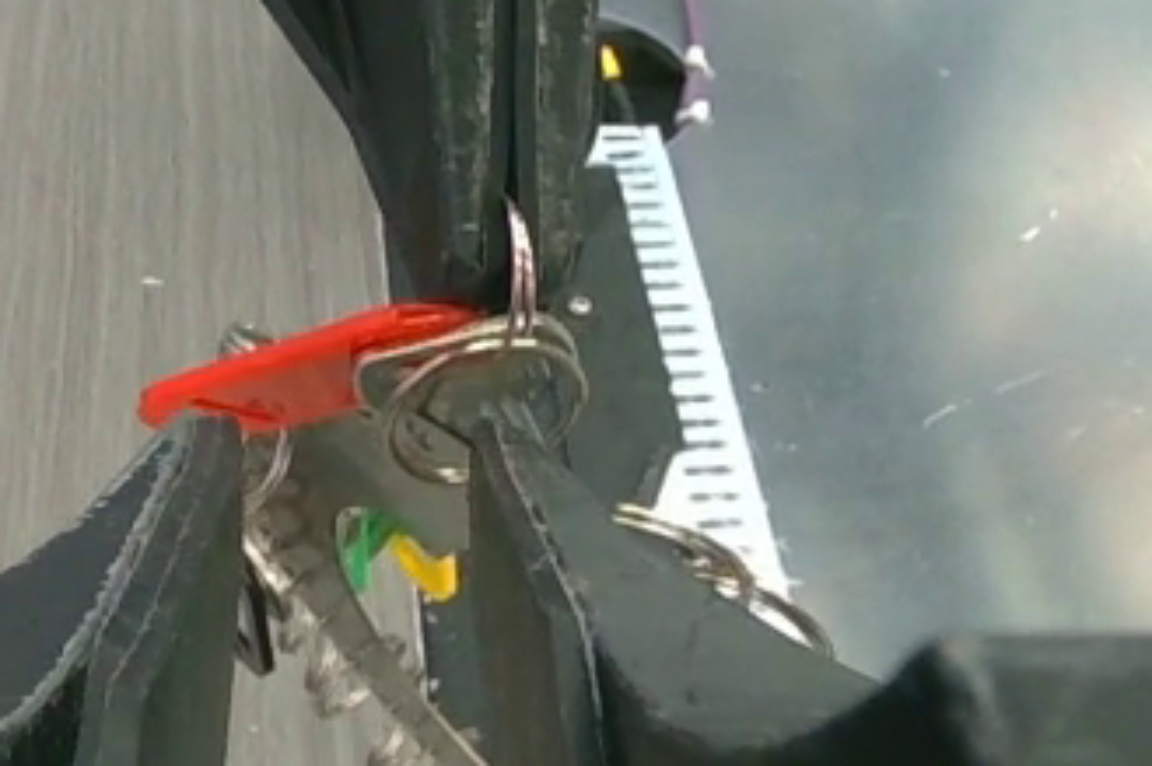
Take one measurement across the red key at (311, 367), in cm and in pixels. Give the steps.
Real size ≈ 1.0 cm
Edge pixels: (301, 335), (327, 418)
Size in the image = √((327 − 301)² + (418 − 335)²) = 87 px
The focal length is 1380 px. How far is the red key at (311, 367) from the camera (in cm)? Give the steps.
Distance = focal length × real size / size in the image = 1380 × 1.0 / 87 = 15.9 cm
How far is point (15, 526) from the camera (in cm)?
49.1
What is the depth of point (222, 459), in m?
0.130
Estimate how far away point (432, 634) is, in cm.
46.7
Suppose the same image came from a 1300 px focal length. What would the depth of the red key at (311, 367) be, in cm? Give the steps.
Distance = focal length × real size / size in the image = 1300 × 1.0 / 87 = 14.9 cm
